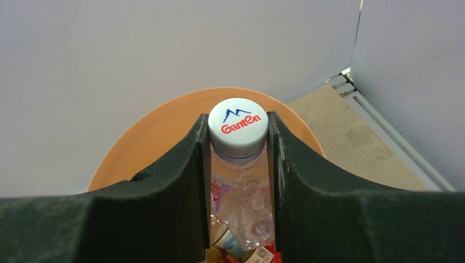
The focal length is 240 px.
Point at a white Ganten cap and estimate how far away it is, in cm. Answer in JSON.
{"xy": [238, 118], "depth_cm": 13.1}
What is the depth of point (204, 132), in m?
0.121
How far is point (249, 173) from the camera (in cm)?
14.1
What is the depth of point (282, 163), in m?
0.092
